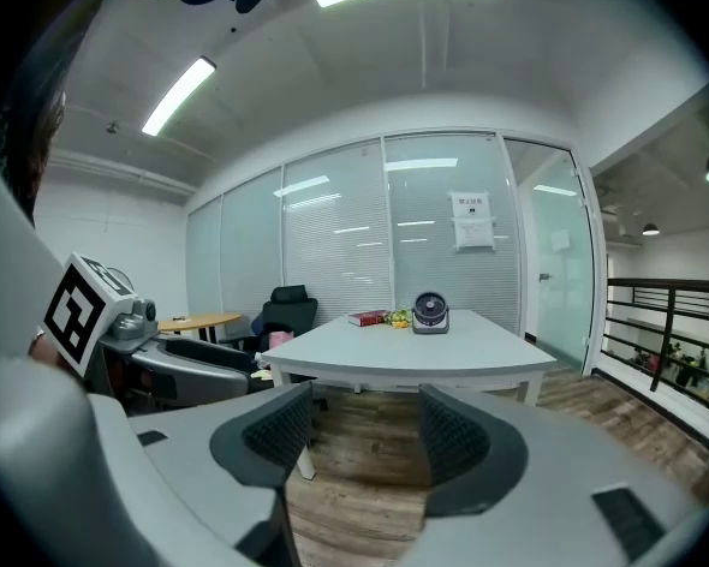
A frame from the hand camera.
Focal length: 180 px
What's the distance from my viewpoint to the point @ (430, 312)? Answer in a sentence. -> The depth is 30 in.
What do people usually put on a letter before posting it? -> A postage stamp
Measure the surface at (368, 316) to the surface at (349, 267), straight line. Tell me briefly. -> Just about 26 in.
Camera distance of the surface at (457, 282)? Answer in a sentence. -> Its depth is about 53 in.
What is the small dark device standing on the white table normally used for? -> It is a fan, used to blow air and keep people cool.
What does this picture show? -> It shows a gripper's view of a white table with a few small items on it in a room with glass partitions.
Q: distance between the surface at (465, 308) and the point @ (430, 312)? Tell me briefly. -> approx 31 in
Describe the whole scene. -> A wide-angle view shows an office-like room with a white table in the middle, holding a small dark fan, a red item and something yellow and green. Behind it are glass partitions with blinds, a dark office chair and a round wooden-topped table, and an open area with a dark railing is on the right. Grey gripper jaws with black pads fill the foreground above a wood-look floor.
